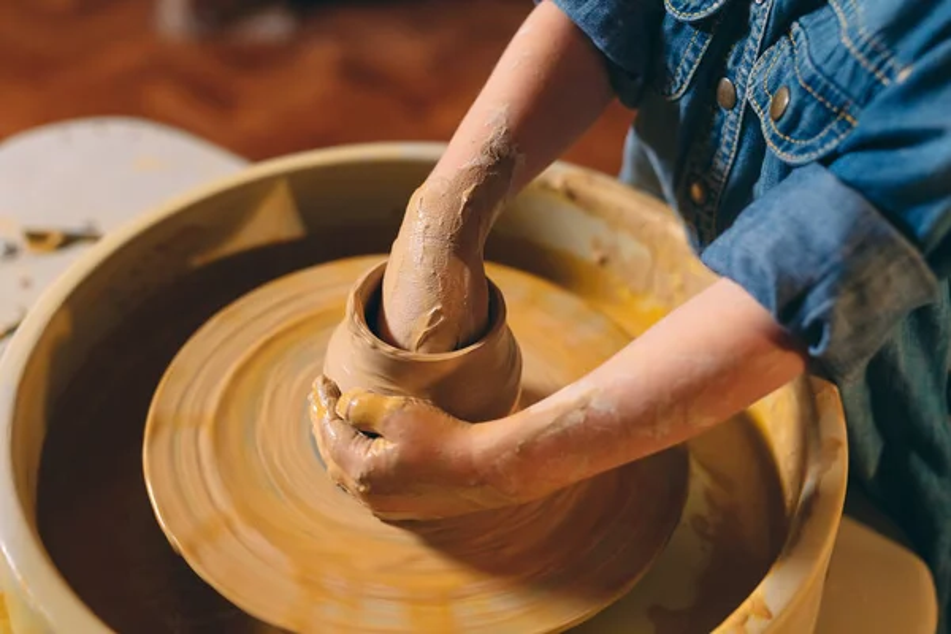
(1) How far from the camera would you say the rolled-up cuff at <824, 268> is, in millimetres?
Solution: Roughly 811 mm.
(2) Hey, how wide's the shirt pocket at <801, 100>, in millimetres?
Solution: Roughly 72 mm.
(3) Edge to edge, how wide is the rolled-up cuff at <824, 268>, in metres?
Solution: Roughly 0.101 m.
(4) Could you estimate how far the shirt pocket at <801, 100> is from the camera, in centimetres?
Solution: Roughly 88.8 cm.
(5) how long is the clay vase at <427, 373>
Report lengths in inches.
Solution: Roughly 4.6 in.
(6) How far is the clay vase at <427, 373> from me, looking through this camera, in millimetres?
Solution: Roughly 901 mm.
